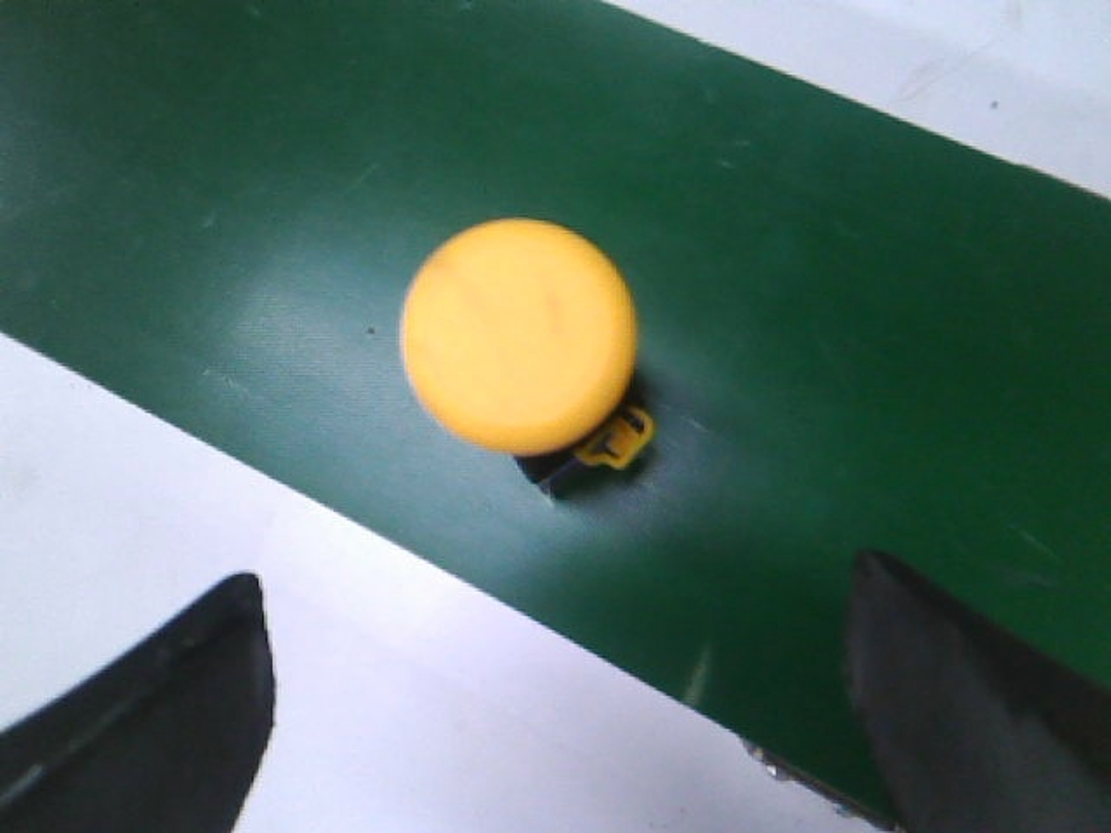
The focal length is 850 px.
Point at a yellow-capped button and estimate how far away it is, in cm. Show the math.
Pixel: (518, 320)
Edge pixels: (510, 451), (527, 219)
Apparent size = √((527 − 510)² + (451 − 219)²) = 233 px
Actual size ≈ 3.7 cm
Depth = focal length × actual size / apparent size = 850 × 3.7 / 233 = 13.5 cm
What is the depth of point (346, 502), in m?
0.207
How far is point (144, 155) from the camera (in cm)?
22.6
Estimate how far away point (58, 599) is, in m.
0.279
